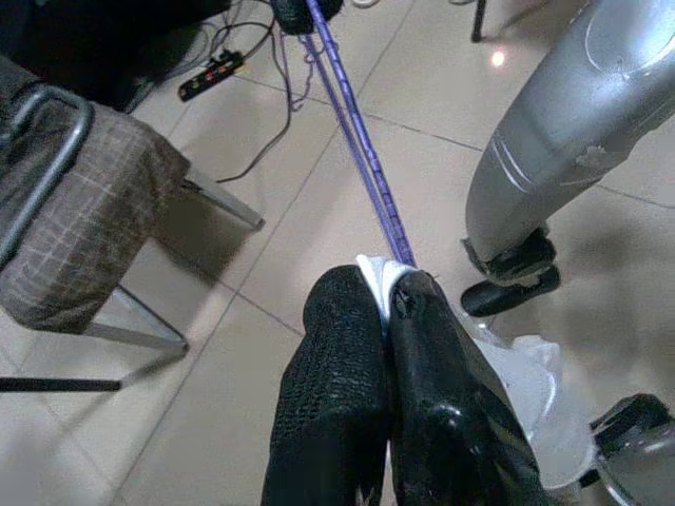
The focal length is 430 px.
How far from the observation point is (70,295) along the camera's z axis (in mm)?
744

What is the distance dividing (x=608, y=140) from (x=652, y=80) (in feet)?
0.136

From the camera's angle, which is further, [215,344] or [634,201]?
[215,344]

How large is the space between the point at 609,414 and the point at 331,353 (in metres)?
0.496

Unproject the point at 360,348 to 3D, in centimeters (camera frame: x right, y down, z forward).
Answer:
(0.3, 1.4, 6.5)

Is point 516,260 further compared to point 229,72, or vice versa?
point 229,72

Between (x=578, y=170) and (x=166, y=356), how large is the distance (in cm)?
104.7

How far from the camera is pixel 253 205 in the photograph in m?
1.133

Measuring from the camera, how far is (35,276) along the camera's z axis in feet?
2.344

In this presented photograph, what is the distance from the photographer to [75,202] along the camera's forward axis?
74.1 centimetres

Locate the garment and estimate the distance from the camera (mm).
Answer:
(386, 277), 83 mm

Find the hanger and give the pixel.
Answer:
[352, 138]

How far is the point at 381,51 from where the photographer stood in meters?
1.124

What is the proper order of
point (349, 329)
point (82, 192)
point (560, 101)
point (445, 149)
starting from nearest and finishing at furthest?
1. point (349, 329)
2. point (560, 101)
3. point (82, 192)
4. point (445, 149)

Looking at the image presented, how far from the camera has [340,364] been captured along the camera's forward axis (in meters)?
0.063

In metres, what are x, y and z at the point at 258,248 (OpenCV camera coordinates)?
(-0.202, -0.016, 1.083)

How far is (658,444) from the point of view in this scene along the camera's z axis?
0.360 meters

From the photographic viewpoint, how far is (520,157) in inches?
12.51

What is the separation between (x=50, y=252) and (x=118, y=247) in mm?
105
